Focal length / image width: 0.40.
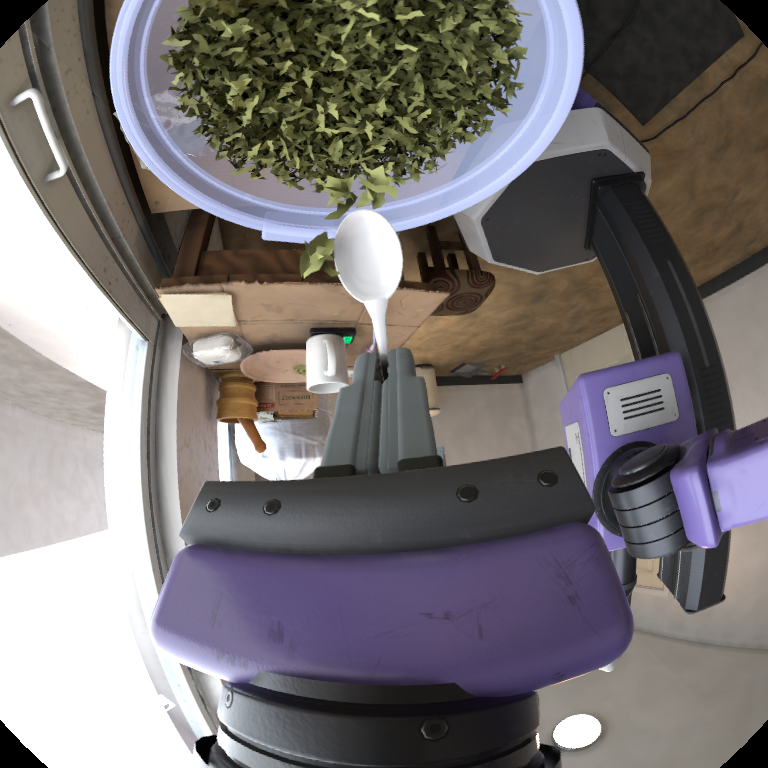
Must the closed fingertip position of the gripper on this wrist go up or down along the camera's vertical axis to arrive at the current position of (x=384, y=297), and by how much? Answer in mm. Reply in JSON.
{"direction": "up", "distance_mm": 37}

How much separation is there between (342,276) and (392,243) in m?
0.029

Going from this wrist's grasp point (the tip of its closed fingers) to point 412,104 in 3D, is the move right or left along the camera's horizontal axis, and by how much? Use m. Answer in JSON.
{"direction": "right", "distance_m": 0.021}

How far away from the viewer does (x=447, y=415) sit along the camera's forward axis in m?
2.620

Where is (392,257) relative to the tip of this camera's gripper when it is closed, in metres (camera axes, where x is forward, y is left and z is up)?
(-0.014, -0.002, 0.056)

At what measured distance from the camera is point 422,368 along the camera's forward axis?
7.377 feet

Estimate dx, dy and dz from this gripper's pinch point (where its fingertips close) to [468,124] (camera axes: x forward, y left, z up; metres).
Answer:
(0.045, -0.074, 0.227)

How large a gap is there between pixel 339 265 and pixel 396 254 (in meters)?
0.028

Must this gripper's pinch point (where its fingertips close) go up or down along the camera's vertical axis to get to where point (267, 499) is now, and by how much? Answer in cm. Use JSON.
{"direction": "down", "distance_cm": 3.2}

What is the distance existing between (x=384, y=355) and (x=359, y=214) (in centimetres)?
6.9

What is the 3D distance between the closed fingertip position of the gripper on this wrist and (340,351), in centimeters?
41.8

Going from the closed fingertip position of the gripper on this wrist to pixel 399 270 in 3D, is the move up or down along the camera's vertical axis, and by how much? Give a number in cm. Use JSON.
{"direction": "up", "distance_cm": 4.9}

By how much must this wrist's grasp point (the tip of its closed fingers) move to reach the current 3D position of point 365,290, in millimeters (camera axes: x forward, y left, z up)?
(-8, 11, 41)

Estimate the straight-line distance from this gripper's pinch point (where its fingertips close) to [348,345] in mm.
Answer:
535

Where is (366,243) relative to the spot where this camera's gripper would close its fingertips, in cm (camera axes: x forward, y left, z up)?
(-1.4, 1.1, 6.4)

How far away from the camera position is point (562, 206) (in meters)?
0.477

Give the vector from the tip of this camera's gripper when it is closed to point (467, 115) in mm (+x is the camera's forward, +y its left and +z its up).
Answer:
(27, -68, 219)

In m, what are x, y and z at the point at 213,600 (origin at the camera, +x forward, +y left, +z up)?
(0.042, 0.033, -0.042)

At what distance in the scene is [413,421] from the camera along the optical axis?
96mm

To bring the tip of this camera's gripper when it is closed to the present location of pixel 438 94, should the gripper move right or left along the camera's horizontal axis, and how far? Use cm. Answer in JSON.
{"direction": "right", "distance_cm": 4.2}
